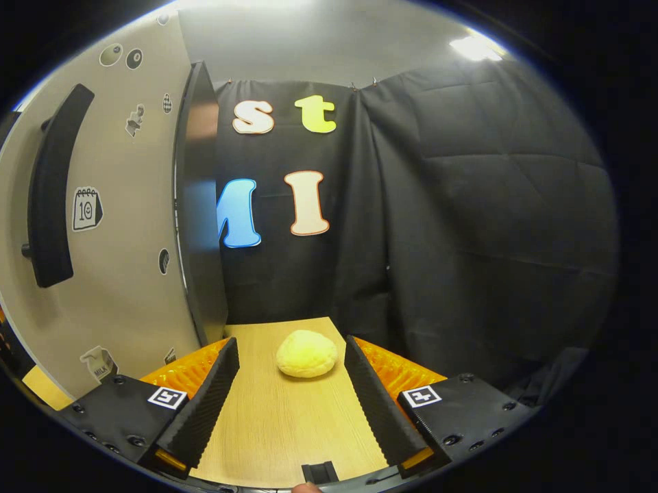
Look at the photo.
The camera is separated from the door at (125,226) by 156 mm.
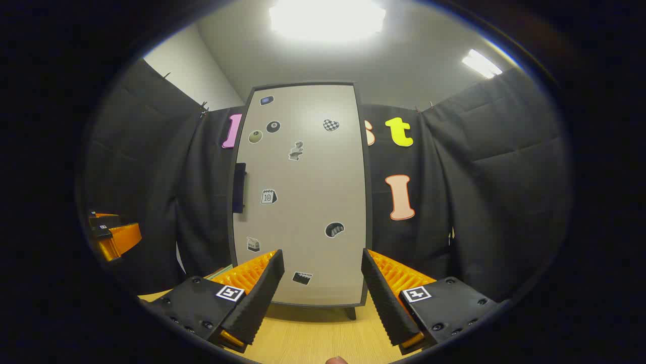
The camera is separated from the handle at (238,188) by 365 mm.
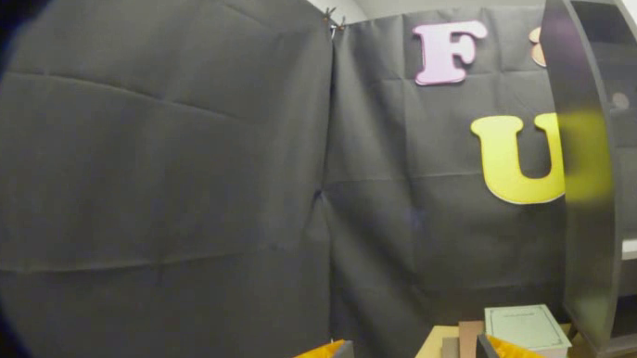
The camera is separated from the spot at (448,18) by 991 mm.
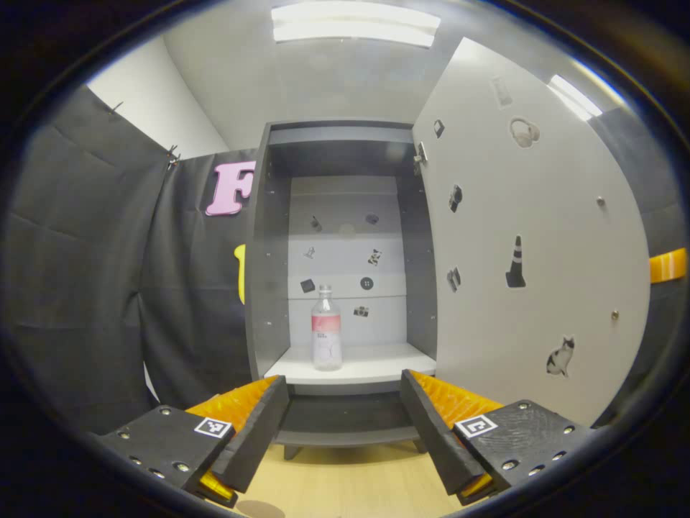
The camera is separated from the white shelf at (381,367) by 465 mm.
